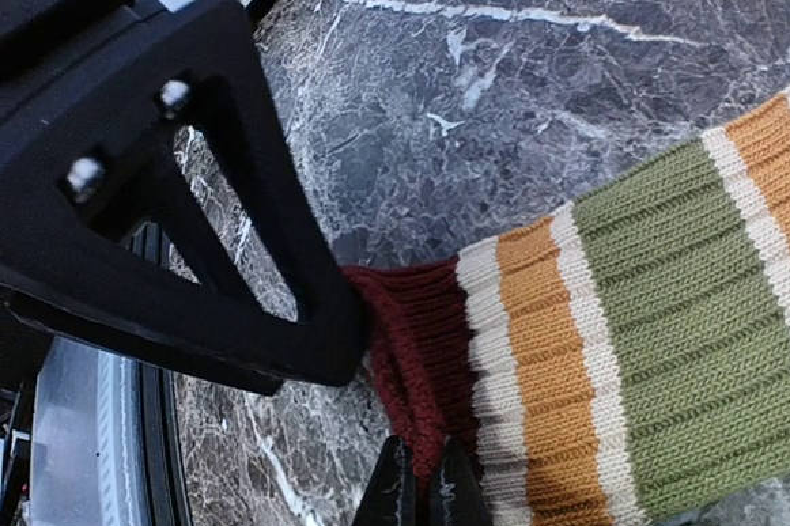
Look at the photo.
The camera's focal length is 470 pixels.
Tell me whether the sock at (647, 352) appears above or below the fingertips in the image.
above
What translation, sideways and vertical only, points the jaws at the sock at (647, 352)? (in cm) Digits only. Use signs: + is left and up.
-4.1, 3.2
